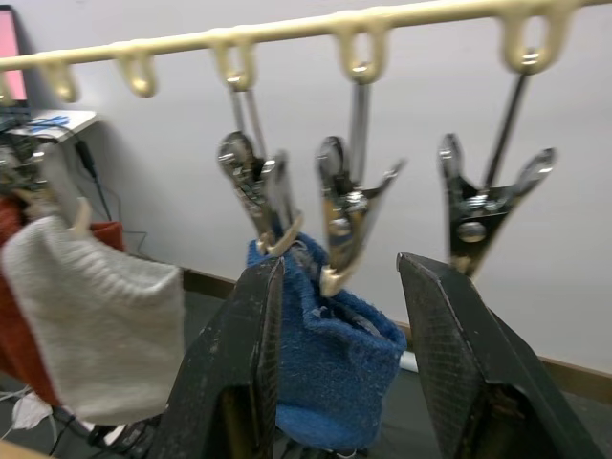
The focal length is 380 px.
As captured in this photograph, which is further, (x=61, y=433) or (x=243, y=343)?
(x=61, y=433)

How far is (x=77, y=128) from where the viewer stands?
900 millimetres

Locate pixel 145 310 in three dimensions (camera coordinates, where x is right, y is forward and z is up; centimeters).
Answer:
(-9.9, 23.2, -5.2)

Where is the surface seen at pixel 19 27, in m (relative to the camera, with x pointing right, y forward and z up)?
(-0.725, 0.942, 0.510)

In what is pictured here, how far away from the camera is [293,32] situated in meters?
0.126

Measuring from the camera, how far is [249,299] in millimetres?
77

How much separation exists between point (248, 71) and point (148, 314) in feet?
0.551

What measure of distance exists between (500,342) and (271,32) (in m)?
0.116

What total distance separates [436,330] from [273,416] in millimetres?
37

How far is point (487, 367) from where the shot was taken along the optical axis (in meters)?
0.061

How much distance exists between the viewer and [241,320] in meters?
0.071

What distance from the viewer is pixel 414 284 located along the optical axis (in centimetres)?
9.4

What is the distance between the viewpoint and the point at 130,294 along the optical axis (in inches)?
8.59

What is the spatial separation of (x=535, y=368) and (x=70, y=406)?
308mm

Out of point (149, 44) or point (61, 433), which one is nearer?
point (149, 44)

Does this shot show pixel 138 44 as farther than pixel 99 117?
No

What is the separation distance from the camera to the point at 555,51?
0.374 ft
